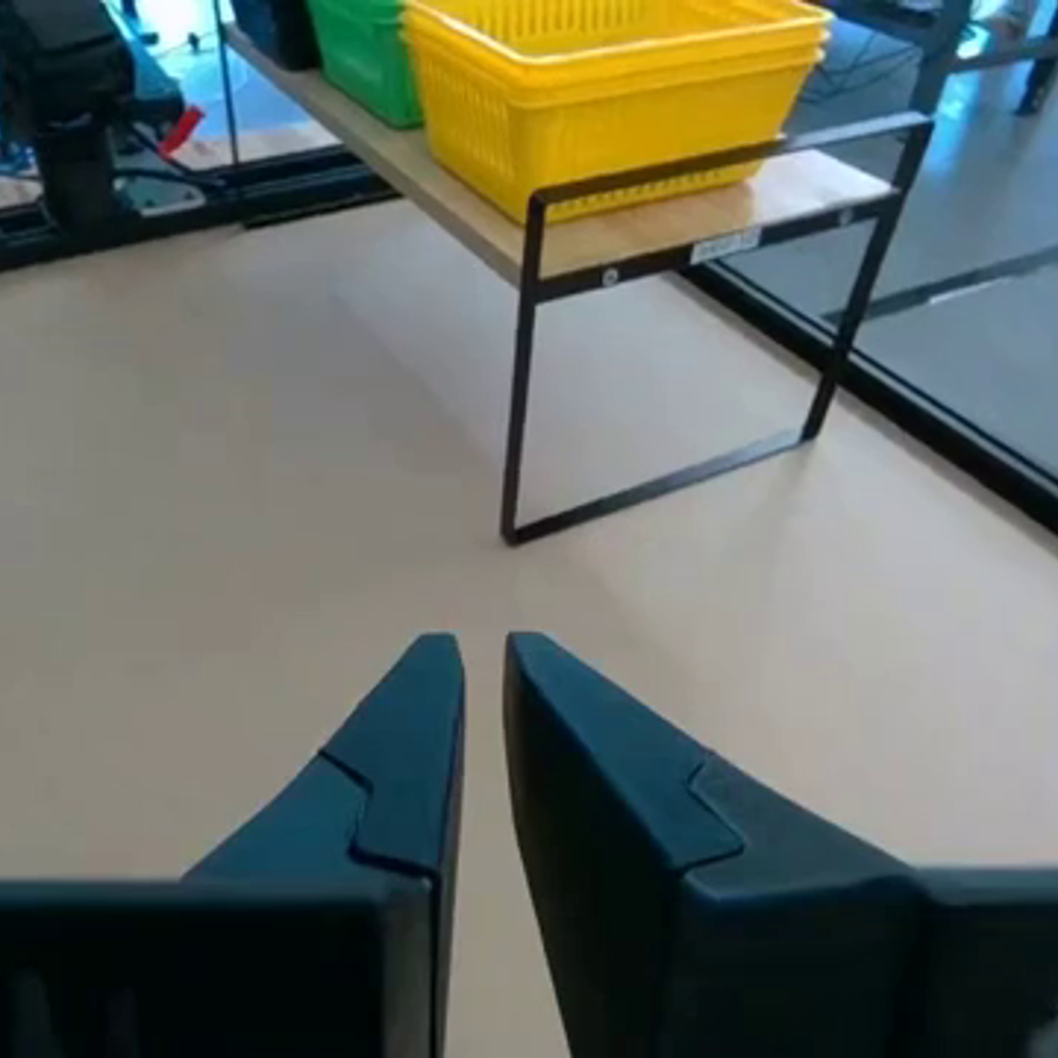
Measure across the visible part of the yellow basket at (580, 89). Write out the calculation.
Real size ≈ 15.3 cm
Opposite edges: (427, 111), (786, 111)
Apparent size = 786 − 427 = 359 px
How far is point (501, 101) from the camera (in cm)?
37.0
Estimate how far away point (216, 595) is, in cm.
45.8
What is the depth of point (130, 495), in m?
0.514
